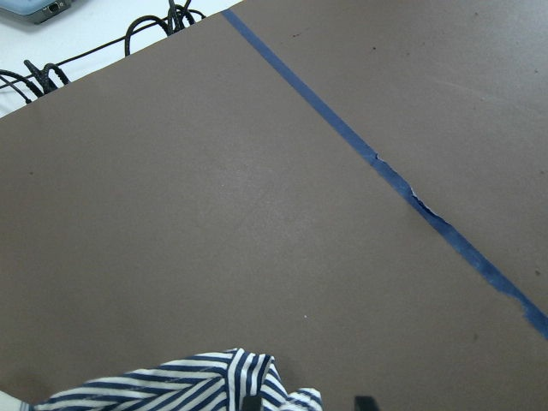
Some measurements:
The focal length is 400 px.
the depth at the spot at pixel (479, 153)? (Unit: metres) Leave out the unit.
0.276
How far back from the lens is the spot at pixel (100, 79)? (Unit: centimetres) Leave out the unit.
35.7
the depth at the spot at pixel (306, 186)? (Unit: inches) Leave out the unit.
10.9
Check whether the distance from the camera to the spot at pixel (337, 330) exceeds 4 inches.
Yes
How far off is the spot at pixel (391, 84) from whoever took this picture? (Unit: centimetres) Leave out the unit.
31.8
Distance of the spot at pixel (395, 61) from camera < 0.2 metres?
No
